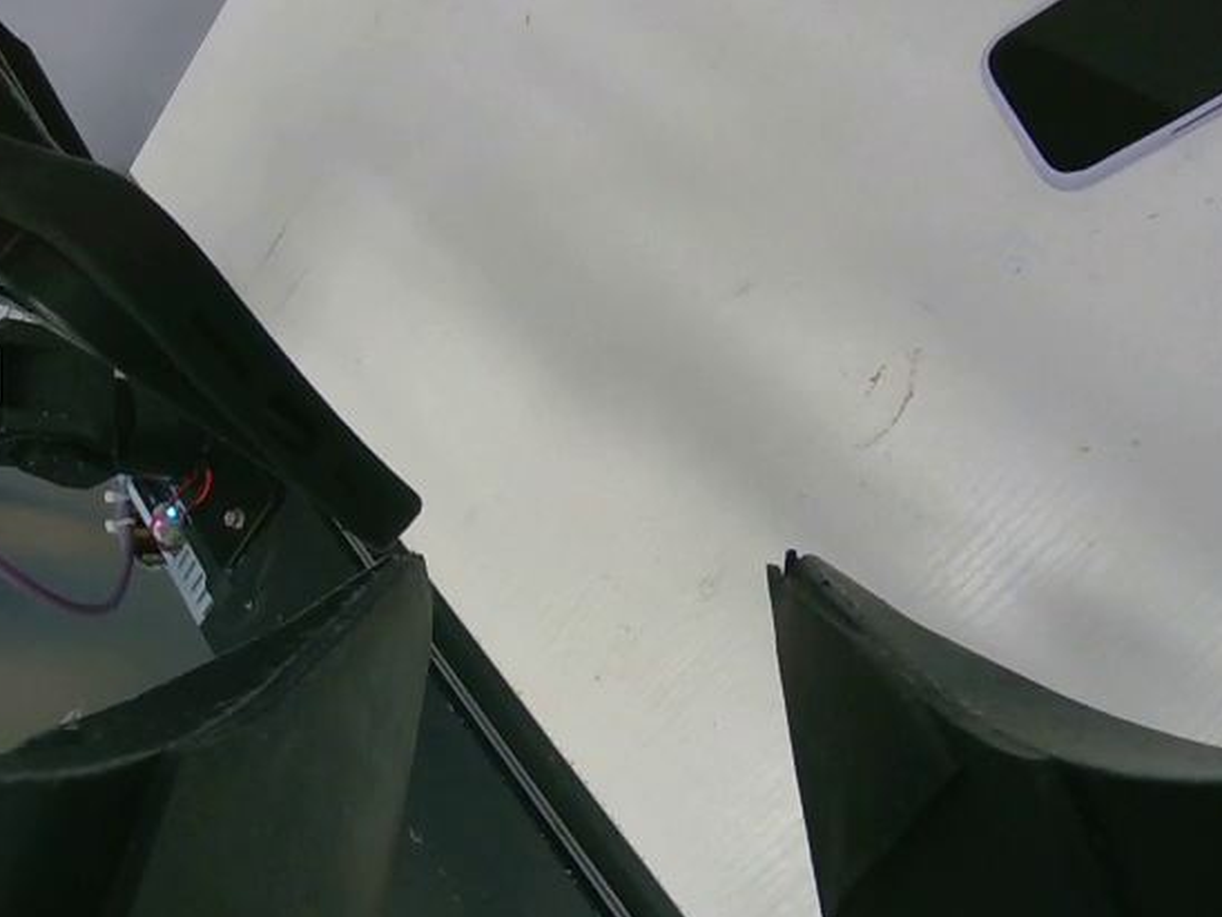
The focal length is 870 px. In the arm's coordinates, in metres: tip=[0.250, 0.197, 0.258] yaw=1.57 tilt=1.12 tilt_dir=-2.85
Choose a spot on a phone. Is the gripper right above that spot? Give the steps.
Phone: at (1203, 16)
Where the gripper would land: (905, 595)
Error right in the picture ≈ 0.120 m
Error up in the picture ≈ 0.212 m
Picture right, in the arm's axes = (cos(yaw), sin(yaw)) = (cos(1.57), sin(1.57)) = (0.001, 1.000)
Picture up, in the arm's axes = (-sin(yaw), cos(yaw)) = (-1.000, 0.001)
Move = error right × picture right + error up × picture up = 0.120 × (0.001, 1.000) + 0.212 × (-1.000, 0.001) = (-0.212, 0.120) m
Target = tip + move = (0.250, 0.197) + (-0.212, 0.120) = (0.038, 0.317) m
Distance to move = √((-0.212)² + 0.120²) = 0.244 m
Lined up (within 0.02 m)? 0.244 ≥ 0.02, so no
